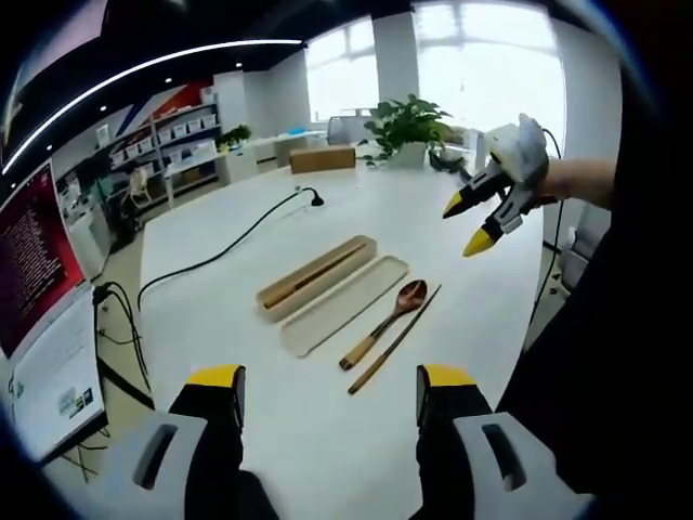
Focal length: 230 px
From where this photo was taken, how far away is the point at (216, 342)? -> 28.2 cm
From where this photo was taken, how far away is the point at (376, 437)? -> 17.9 cm
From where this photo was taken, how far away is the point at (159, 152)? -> 277.5 cm
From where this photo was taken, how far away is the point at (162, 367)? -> 23.9 cm
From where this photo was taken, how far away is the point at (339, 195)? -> 67.5 cm
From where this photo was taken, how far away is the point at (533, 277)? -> 33.3 cm
